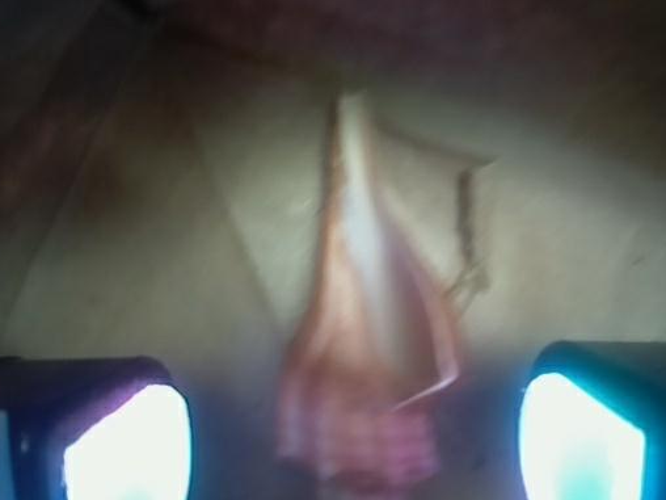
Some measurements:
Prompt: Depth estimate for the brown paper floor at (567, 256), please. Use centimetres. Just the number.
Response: 10.0

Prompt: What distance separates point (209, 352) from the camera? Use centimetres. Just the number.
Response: 10.1

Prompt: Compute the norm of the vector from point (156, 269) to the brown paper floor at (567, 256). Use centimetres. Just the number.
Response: 9.7

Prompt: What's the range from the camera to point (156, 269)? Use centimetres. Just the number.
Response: 10.3

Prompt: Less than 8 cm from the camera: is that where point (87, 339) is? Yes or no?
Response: No

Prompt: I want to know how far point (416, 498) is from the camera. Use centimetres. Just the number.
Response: 9.5

